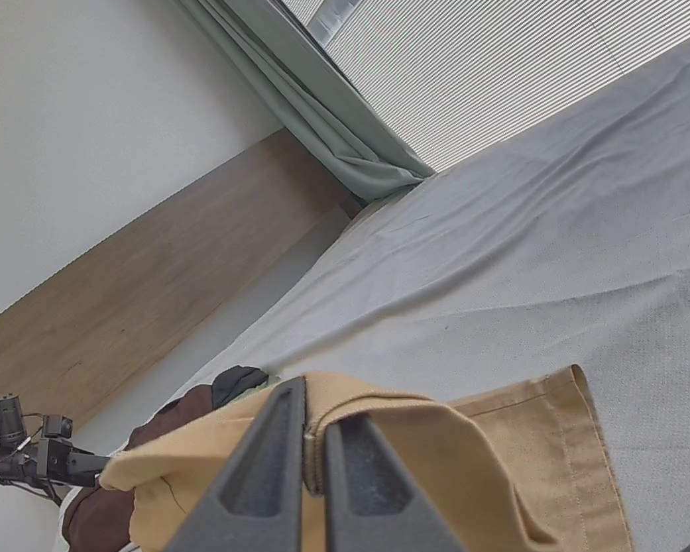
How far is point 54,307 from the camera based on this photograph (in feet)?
2.575

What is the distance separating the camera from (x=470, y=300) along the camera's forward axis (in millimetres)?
424

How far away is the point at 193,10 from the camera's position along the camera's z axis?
1057mm

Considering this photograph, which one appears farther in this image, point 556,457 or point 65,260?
point 65,260

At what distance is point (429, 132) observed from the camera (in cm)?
109.0

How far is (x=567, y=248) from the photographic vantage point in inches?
14.32

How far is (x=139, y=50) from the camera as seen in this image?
1011 millimetres

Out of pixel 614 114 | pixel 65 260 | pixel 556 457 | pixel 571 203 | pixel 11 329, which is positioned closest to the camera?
pixel 556 457

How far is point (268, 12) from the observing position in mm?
958

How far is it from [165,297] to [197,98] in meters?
0.768

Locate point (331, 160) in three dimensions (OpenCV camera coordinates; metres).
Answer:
(-0.044, -0.409, 1.182)

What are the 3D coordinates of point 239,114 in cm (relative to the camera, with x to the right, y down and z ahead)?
(-41.3, -62.7, 120.9)

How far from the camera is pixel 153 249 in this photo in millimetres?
962

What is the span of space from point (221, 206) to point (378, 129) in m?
0.606

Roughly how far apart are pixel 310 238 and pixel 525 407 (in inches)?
42.38

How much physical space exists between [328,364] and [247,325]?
628mm

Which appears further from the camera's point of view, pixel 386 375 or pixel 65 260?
pixel 65 260

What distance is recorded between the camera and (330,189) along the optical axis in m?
1.340

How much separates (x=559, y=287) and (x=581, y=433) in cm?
16.7

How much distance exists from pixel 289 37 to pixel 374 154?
0.518m

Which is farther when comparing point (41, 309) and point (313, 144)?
point (313, 144)

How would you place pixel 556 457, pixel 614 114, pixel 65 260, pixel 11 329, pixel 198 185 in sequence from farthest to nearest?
pixel 198 185
pixel 65 260
pixel 11 329
pixel 614 114
pixel 556 457

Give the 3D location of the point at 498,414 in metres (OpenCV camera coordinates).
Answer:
(0.122, 0.113, 0.263)
